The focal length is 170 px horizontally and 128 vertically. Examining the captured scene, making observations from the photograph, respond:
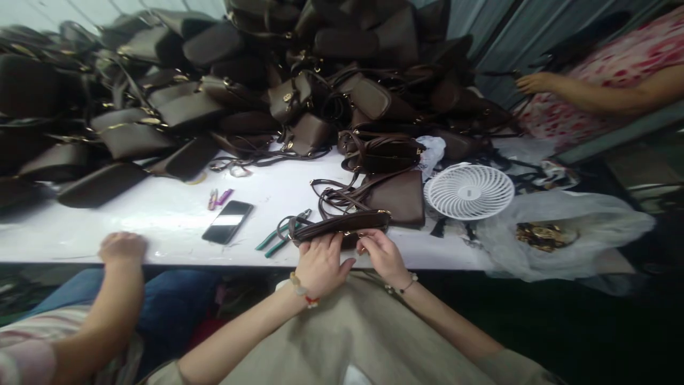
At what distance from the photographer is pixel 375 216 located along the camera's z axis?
338 millimetres

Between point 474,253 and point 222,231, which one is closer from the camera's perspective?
point 474,253

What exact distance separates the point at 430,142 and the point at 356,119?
254mm

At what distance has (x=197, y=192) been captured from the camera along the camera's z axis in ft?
1.866

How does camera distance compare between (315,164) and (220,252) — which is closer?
(220,252)

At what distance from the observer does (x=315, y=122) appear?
557 millimetres

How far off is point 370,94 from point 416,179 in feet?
1.155

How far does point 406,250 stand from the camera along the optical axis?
0.437 m

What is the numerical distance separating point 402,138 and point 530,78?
57.4 centimetres

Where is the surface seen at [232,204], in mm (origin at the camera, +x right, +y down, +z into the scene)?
(-317, 50, 530)

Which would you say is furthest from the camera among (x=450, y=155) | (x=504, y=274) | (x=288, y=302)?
(x=450, y=155)

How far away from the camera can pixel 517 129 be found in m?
0.661

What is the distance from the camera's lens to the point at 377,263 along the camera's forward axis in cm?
29.5

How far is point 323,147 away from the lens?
632 millimetres

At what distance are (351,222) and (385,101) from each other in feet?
1.401

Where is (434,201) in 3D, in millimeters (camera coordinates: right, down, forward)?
(231, 26, 390)

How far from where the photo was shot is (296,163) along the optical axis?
0.624 m

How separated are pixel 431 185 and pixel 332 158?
36.8cm

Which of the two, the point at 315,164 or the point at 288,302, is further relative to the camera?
the point at 315,164

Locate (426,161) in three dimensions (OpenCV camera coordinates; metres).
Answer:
(0.293, -0.133, 0.539)

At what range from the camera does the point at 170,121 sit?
569 mm

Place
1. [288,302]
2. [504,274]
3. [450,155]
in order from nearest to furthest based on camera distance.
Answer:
1. [288,302]
2. [504,274]
3. [450,155]

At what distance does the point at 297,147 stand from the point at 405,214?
19.09 inches
